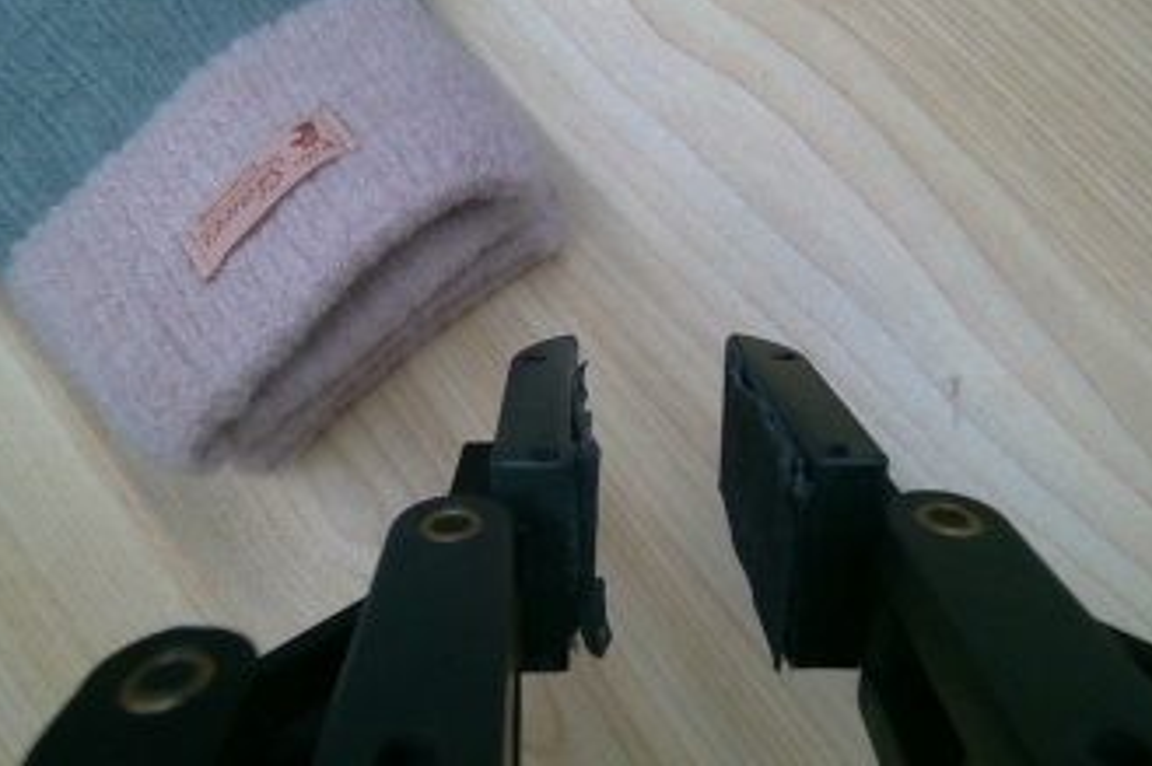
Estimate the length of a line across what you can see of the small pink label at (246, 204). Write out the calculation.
Physical span ≈ 3.2 cm
Endpoints: (189, 255), (338, 124)
Span in the image = √((338 - 189)² + (255 - 124)²) = 198 px
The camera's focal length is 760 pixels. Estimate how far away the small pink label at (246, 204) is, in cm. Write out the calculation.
Depth = focal length · physical span / span in the image = 760 · 3.2 / 198 = 12.3 cm
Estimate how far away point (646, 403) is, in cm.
14.9
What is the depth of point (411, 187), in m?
0.12
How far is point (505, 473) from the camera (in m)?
0.07
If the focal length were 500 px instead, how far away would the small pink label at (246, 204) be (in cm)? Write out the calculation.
Depth = focal length · physical span / span in the image = 500 · 3.2 / 198 = 8.1 cm
